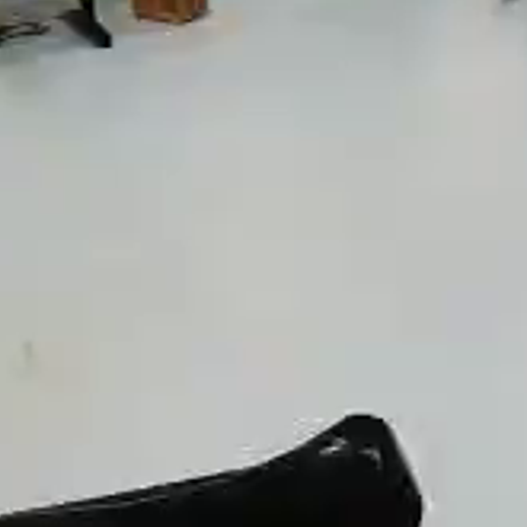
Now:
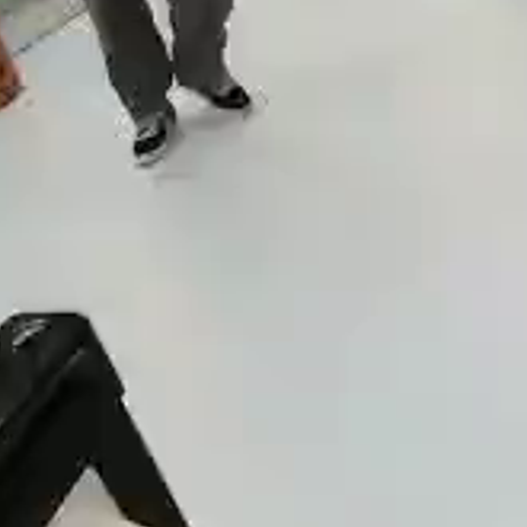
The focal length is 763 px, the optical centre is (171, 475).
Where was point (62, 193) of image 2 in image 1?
[196, 119]
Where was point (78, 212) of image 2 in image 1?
[201, 141]
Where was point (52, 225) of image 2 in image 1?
[174, 143]
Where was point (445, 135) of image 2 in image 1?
out of view
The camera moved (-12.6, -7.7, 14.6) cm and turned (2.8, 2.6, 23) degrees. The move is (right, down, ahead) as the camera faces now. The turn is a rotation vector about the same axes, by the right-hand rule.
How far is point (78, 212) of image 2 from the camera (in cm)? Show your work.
Match in image 1: (201, 141)
Lens distortion: small
With the camera's turn undone = (201, 141) rotated by (-2.8, -2.6, -23) degrees = (44, 204)
Disparity in x = 44 − 78 = -34 px
Pixels from centre = 44 − 171 = -127 px
Depth = (focal length × move right − pixels from centre × move ahead) ÷ disparity = (763 × (-12.6) − (-127) × 14.6) ÷ (-34) = (-9613.8 − (-1854.2)) ÷ (-34) = -7759.6 ÷ (-34) = 228.2 cm
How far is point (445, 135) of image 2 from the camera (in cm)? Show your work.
Match in image 1: out of view, so can't triangulate
Estimated depth ≈ 183.2 cm
